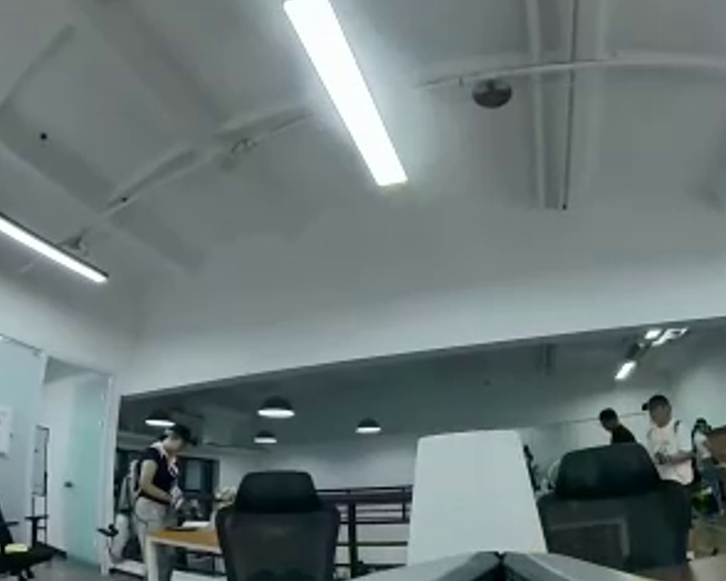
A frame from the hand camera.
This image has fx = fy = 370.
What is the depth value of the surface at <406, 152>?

132.9 in.

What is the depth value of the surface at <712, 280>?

92.2 in.

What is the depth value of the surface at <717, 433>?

155.0 in.

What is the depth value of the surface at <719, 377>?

145.5 in.

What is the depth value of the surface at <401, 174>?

93.9 in.

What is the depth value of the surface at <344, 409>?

230.5 in.

